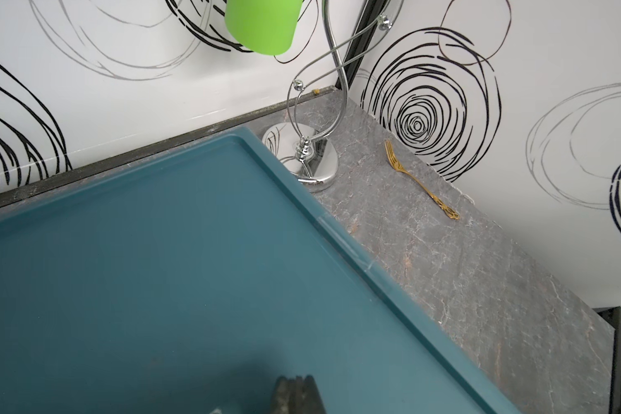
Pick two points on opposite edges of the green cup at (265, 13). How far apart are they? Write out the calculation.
Physical span ≈ 7.9 cm
Endpoints: (226, 8), (297, 18)
Apparent span = √((297 - 226)² + (18 - 8)²) = 72 px
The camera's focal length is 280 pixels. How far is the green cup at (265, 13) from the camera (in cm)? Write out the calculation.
Distance = focal length × physical span / apparent span = 280 × 7.9 / 72 = 30.7 cm
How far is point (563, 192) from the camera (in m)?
0.522
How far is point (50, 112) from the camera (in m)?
0.334
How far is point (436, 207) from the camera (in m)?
0.545
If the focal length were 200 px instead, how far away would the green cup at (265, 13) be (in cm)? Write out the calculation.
Distance = focal length × physical span / apparent span = 200 × 7.9 / 72 = 21.9 cm
